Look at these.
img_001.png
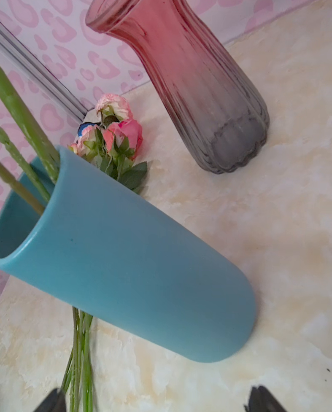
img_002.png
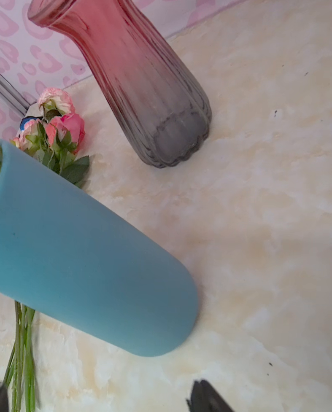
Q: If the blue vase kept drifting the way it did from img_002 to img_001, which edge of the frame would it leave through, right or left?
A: Right.
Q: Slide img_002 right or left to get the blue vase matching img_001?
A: Right.
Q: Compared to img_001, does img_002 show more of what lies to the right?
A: Yes.
